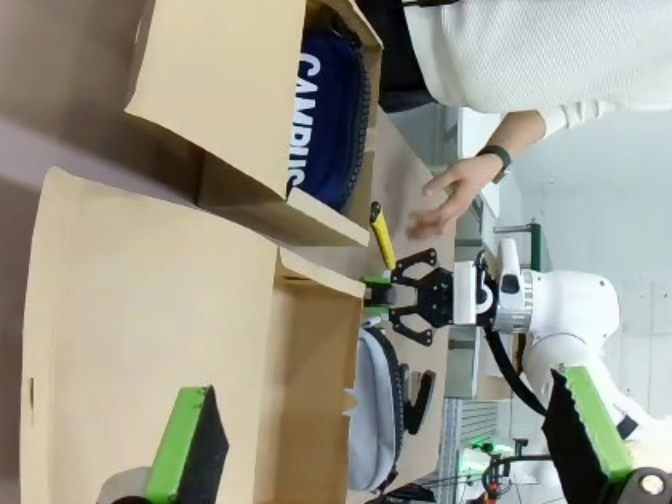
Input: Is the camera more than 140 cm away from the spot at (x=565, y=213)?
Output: Yes.
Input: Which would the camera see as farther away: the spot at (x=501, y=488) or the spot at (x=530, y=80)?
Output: The spot at (x=501, y=488).
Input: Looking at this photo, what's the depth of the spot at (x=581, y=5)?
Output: ~74.2 cm.
